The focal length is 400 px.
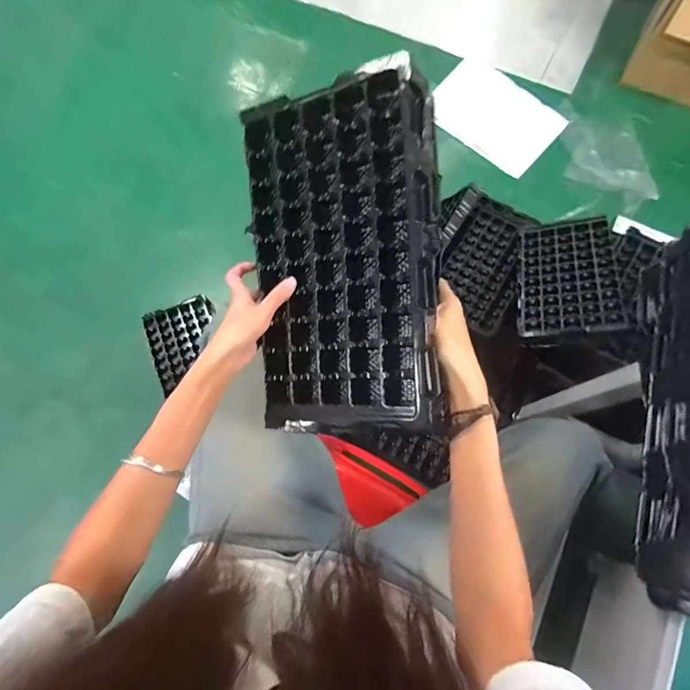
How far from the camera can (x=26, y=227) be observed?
135.1cm

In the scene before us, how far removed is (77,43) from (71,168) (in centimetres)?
39.4

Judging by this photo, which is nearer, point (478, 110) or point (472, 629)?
point (472, 629)

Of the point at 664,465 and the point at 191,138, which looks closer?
the point at 664,465

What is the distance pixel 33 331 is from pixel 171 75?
109.3cm

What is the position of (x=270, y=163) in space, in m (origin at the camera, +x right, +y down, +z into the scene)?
(-0.086, -0.209, 0.458)

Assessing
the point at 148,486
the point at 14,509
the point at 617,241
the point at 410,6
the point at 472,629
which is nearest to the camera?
the point at 472,629

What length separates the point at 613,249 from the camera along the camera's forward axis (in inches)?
36.38

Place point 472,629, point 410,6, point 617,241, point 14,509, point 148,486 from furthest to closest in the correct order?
point 410,6
point 14,509
point 617,241
point 148,486
point 472,629

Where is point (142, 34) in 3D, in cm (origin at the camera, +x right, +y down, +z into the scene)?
(-71.5, -109.4, 140.4)

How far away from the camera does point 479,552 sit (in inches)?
14.13

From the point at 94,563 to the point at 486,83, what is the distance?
71.52 inches

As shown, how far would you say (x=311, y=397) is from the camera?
44.9cm

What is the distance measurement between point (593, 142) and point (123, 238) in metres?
1.796

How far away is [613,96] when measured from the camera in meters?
1.401

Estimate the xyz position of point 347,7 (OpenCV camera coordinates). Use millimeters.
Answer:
(8, -1401, 1653)

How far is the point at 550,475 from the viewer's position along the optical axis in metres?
0.621

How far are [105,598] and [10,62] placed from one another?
1.664 meters

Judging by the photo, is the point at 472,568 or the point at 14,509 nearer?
the point at 472,568

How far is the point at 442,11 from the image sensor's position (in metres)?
1.623

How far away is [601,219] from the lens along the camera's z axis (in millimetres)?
979

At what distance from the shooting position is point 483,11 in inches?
63.82

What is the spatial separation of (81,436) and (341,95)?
1.647m
